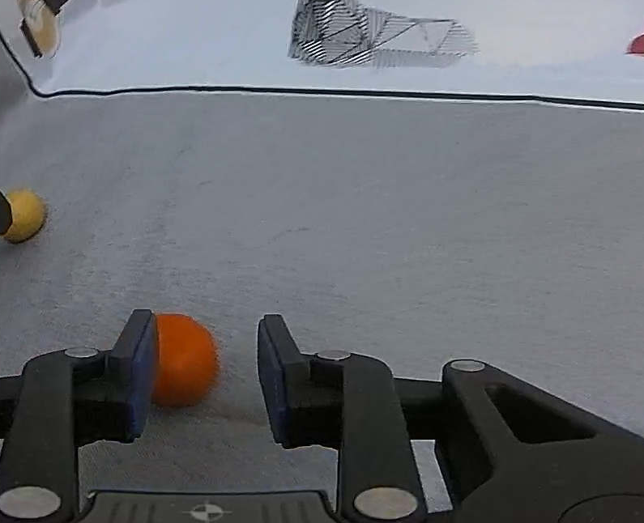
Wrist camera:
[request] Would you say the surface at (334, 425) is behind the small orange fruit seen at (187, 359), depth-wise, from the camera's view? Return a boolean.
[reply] False
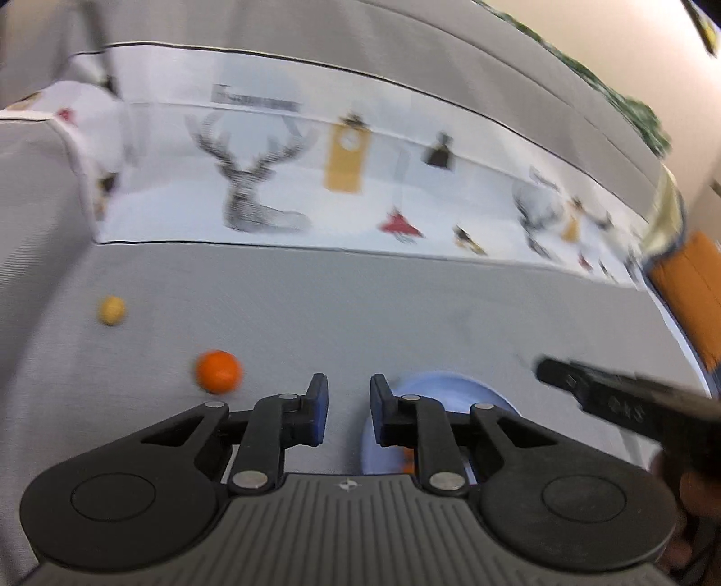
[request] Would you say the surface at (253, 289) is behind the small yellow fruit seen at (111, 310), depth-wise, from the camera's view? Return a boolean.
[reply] True
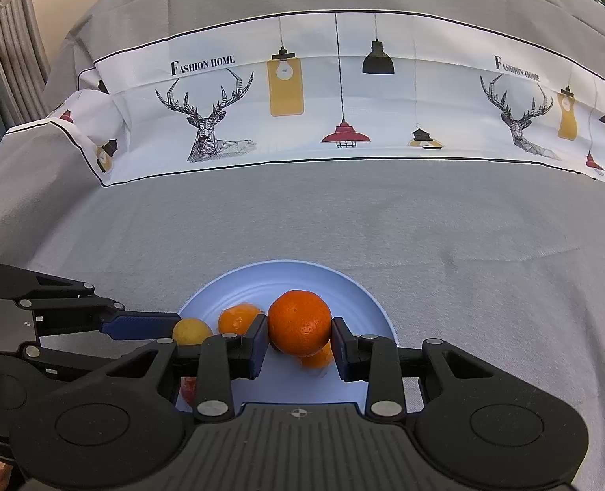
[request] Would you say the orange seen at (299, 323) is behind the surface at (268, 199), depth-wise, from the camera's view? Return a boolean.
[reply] False
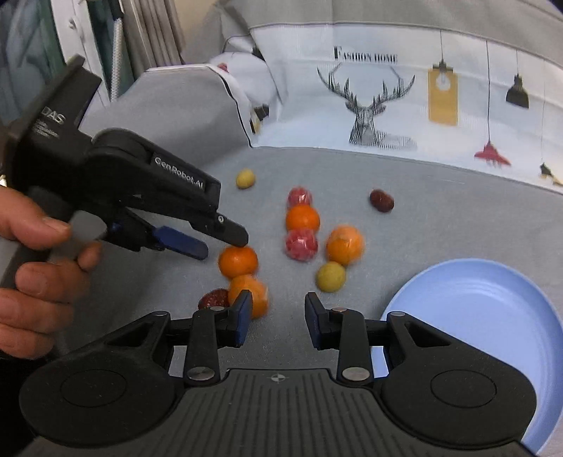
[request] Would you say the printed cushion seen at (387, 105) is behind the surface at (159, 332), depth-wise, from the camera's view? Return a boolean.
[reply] True
